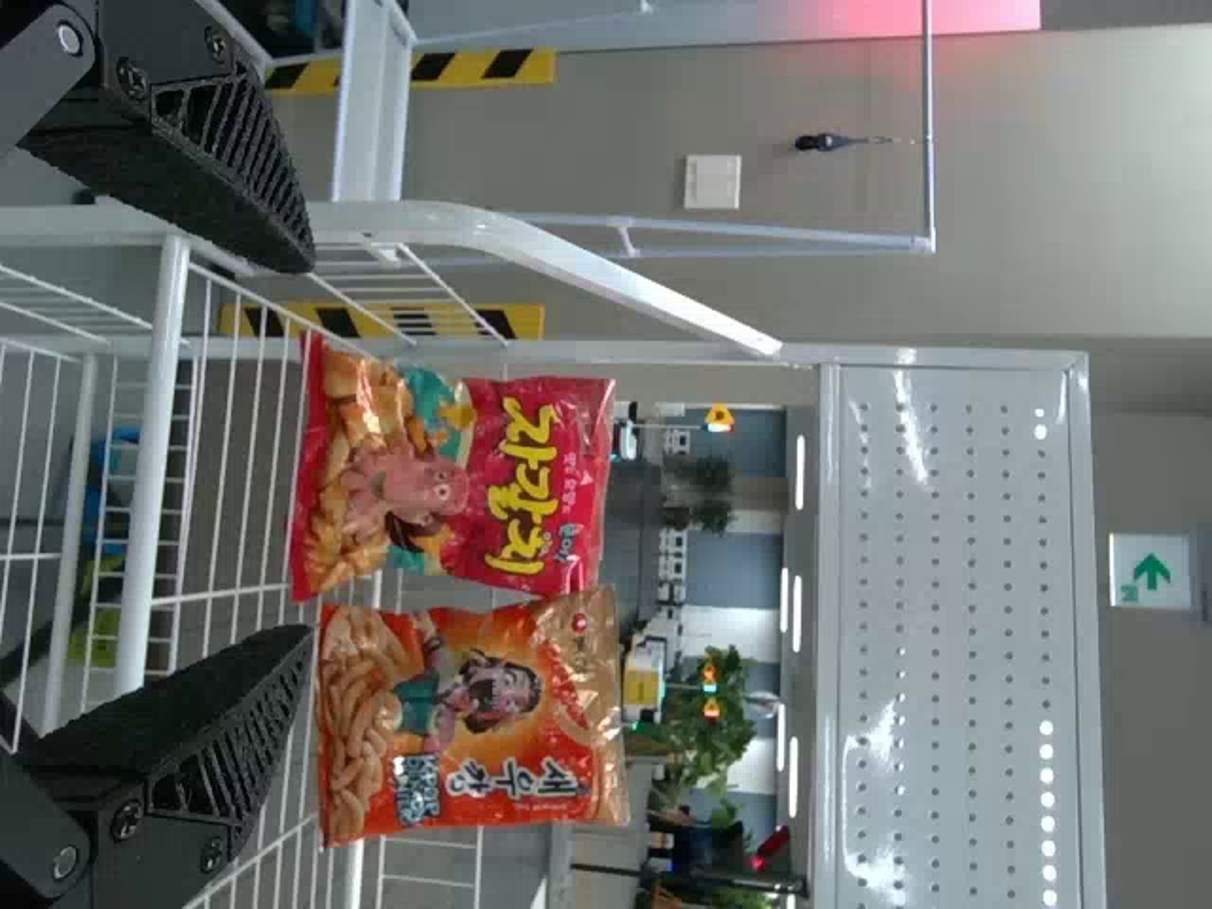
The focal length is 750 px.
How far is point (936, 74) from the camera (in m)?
1.597
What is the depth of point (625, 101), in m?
1.683
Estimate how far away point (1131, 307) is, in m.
1.469
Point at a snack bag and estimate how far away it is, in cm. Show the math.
Pixel: (461, 718)
Edge pixels: (318, 726), (617, 707)
Size in pixels = √((617 - 318)² + (726 - 707)²) = 300 px
Physical size ≈ 20.8 cm
Depth = focal length · physical size / size in pixels = 750 · 20.8 / 300 = 52.0 cm
